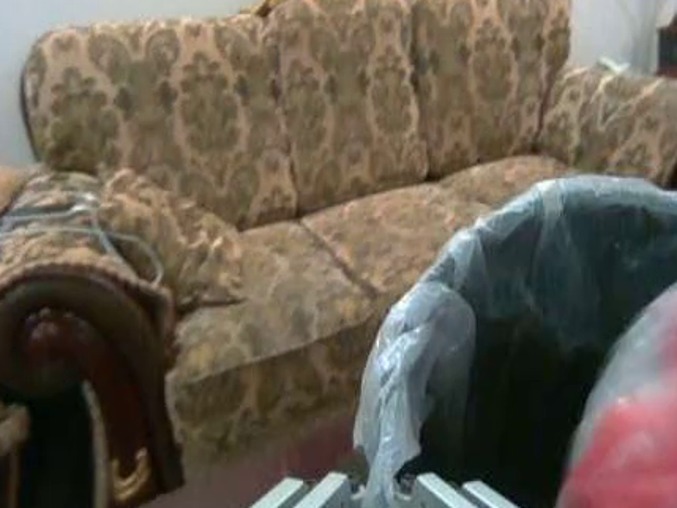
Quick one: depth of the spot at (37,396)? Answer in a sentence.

Measured from the camera, the spot at (37,396) is 104.0 centimetres away.

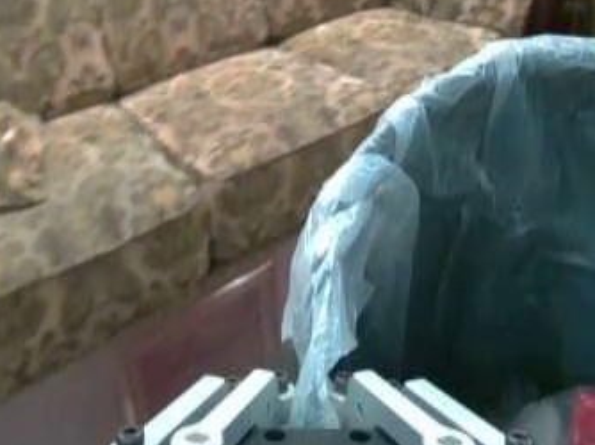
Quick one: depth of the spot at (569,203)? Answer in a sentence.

Measured from the camera, the spot at (569,203) is 25.4 centimetres away.

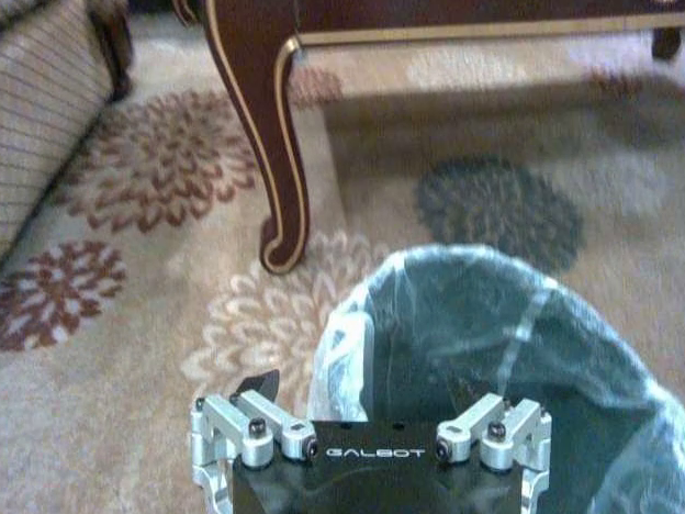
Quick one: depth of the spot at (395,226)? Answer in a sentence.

Measured from the camera, the spot at (395,226) is 72.7 centimetres away.

